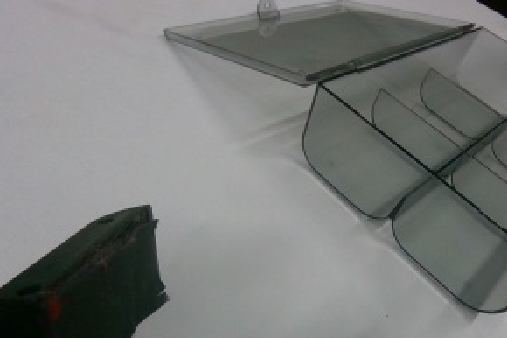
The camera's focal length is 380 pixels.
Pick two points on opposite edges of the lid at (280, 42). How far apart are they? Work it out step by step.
True size ≈ 15.4 cm
Edge pixels: (175, 40), (425, 45)
Apparent size = √((425 − 175)² + (45 − 40)²) = 250 px
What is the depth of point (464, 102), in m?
0.285
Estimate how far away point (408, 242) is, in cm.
17.5
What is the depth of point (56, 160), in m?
0.162
